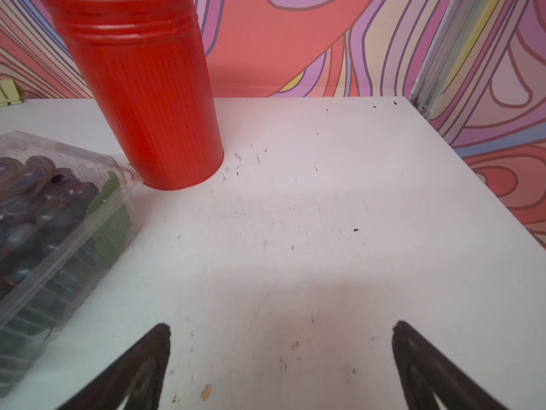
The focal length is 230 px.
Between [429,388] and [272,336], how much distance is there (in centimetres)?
11.5

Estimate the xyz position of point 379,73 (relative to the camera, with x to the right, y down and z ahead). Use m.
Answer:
(0.201, -0.229, 0.421)

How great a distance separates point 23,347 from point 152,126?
168 mm

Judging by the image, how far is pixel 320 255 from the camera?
213 mm

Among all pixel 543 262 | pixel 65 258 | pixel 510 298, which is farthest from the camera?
pixel 543 262

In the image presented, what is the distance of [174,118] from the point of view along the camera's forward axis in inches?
8.43

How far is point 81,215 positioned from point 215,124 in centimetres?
14.9

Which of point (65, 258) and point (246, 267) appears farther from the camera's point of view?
point (246, 267)

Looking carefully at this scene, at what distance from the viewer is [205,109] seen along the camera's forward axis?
0.774 feet

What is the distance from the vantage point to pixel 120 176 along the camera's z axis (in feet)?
0.618

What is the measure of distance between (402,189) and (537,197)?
16.9 cm

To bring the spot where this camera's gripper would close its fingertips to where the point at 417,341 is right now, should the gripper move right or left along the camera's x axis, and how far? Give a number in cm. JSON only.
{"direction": "right", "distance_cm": 4.5}

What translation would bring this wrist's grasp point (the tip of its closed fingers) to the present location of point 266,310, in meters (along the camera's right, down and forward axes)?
(-0.010, 0.028, 0.087)

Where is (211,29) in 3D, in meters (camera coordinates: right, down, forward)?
(-0.098, -0.261, 0.370)

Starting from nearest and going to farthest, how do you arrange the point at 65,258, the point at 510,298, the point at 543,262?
the point at 65,258 → the point at 510,298 → the point at 543,262

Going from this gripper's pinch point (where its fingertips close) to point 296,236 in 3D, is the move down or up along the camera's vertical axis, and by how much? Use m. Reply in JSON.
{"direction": "up", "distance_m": 0.021}

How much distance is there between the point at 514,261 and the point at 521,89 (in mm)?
222

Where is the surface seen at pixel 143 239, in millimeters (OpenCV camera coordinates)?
(-122, 31, 223)

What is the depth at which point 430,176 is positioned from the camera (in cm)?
28.2

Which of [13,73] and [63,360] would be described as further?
[13,73]

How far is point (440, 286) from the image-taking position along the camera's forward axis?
0.194 metres

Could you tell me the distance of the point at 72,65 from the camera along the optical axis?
0.404m

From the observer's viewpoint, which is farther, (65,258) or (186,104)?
(186,104)

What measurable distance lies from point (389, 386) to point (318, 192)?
173mm

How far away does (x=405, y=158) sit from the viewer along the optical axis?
1.002 ft

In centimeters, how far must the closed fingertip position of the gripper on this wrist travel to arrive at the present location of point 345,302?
10.9

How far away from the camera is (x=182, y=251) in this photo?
21.5 centimetres
